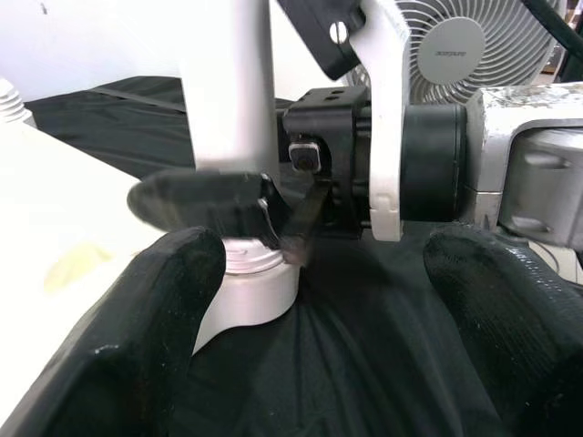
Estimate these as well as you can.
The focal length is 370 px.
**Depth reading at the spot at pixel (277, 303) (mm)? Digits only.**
186

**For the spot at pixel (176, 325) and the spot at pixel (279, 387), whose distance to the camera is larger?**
spot at pixel (279, 387)

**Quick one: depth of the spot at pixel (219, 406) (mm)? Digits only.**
154

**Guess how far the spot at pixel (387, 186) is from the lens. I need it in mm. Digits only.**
122

